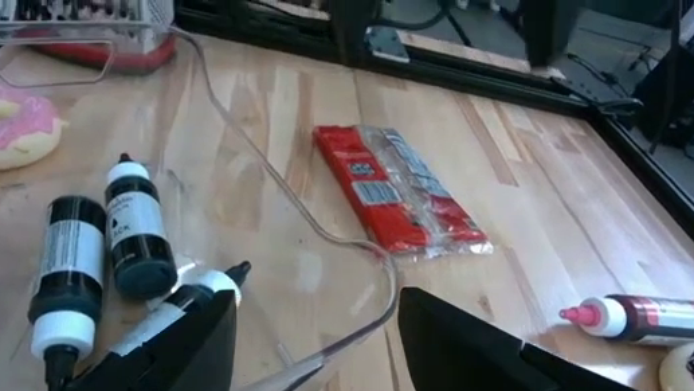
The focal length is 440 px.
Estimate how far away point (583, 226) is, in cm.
42.6
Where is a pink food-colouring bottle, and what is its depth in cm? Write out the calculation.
Pixel: (639, 320)
Edge pixels: (637, 343), (641, 297)
Size in pixels = sqrt((641 - 637)**2 + (343 - 297)**2) = 46 px
Physical size ~ 3.3 cm
Distance from the camera = focal length * physical size / size in pixels = 440 * 3.3 / 46 = 31.6 cm
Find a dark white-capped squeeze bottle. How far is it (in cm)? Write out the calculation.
Pixel: (141, 250)
Edge pixels: (108, 233), (161, 220)
Size in pixels = sqrt((161 - 108)**2 + (233 - 220)**2) = 55 px
Physical size ~ 3.1 cm
Distance from the camera = focal length * physical size / size in pixels = 440 * 3.1 / 55 = 24.8 cm
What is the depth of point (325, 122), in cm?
45.8
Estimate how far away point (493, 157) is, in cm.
48.3
